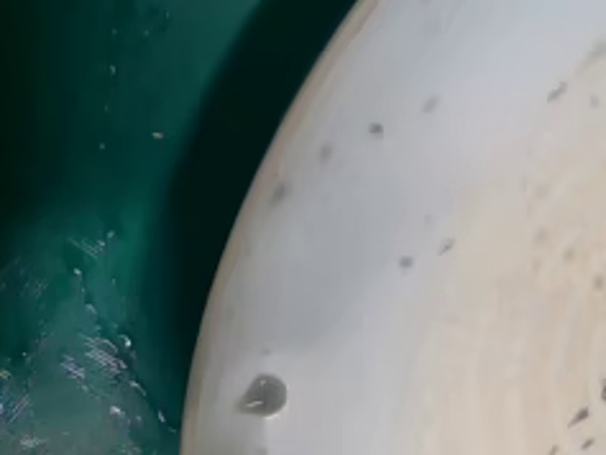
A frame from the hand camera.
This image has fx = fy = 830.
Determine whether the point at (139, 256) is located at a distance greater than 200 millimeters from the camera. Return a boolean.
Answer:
False
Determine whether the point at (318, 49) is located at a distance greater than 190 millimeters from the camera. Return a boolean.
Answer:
False
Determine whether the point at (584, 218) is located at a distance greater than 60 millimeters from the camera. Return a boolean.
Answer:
True
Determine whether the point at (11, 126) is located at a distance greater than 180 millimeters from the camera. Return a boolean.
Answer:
False
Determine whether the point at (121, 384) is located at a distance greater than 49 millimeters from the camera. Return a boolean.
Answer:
True
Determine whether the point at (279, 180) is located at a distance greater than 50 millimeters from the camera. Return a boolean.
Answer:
True
